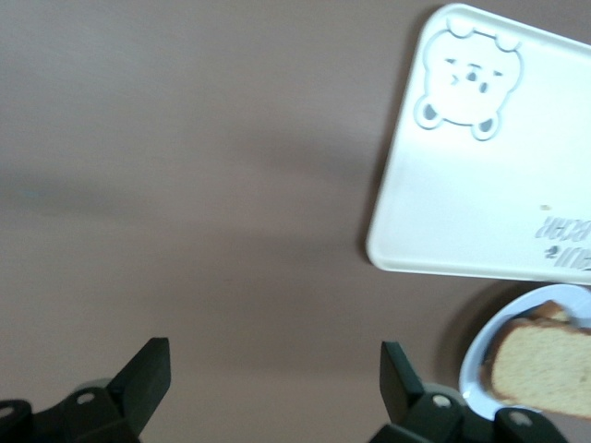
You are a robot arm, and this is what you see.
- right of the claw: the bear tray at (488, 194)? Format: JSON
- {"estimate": true}
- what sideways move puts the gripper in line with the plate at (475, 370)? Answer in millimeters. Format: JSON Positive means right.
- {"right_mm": 236}
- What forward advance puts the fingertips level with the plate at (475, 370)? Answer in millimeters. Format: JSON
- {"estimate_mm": 279}
